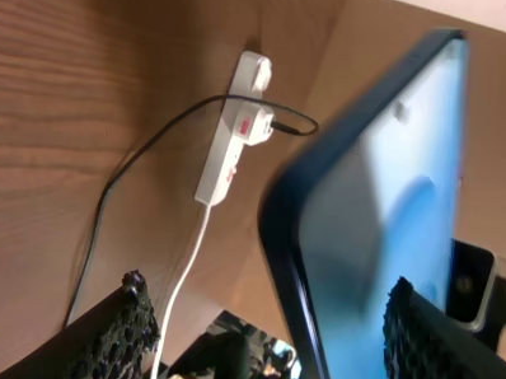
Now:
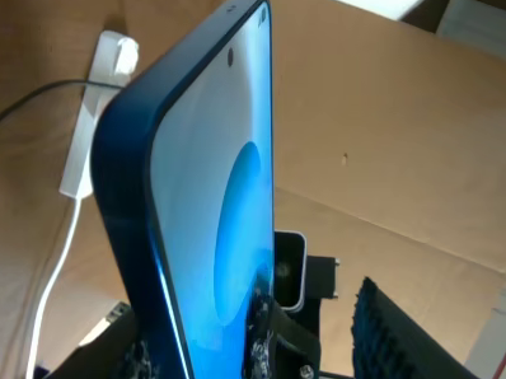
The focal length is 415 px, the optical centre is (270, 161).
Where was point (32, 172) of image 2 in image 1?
[178, 178]
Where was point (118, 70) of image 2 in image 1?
[255, 87]
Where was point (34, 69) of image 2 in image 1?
[192, 85]
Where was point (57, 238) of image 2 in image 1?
[188, 241]
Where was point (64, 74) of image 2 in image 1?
[211, 90]
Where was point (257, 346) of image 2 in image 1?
moved
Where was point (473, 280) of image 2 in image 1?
out of view
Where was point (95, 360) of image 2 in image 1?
on the gripper
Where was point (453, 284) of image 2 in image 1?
out of view
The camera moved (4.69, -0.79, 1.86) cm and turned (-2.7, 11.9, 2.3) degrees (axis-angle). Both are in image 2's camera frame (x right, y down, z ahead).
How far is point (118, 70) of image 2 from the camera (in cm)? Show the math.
Same point in image 1: (255, 87)
Lens distortion: small
Corrected for the turn = (255, 87) rotated by (2.7, -11.9, -2.3) degrees = (163, 66)
Shift in x = 163 - 118 = 45 px
Pixels from centre = 163 - 270 = -107 px
Depth = (focal length · move right - pixels from centre · move ahead) / shift = (415 · 4.69 - (-107) · 1.86) / 45 = (1946.35 - (-199.02)) / 45 = 2145.37 / 45 = 47.7 cm
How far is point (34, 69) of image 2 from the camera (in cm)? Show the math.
Same point in image 1: (192, 85)
Lens distortion: small
Corrected for the turn = (192, 85) rotated by (2.7, -11.9, -2.3) degrees = (93, 64)
Shift in x = 93 - 34 = 59 px
Pixels from centre = 93 - 270 = -177 px
Depth = (focal length · move right - pixels from centre · move ahead) / shift = (415 · 4.69 - (-177) · 1.86) / 59 = (1946.35 - (-329.22)) / 59 = 2275.57 / 59 = 38.6 cm
